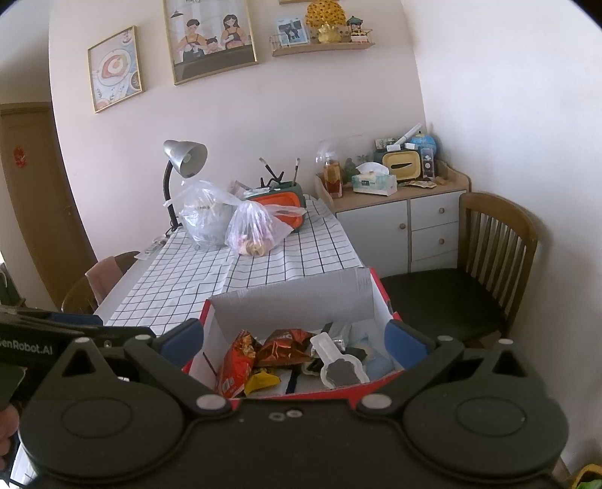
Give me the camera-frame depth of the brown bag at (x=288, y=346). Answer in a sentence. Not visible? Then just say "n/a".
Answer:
That's 38.2 cm.
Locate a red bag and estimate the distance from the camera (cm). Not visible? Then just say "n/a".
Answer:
(x=234, y=366), 34.4 cm
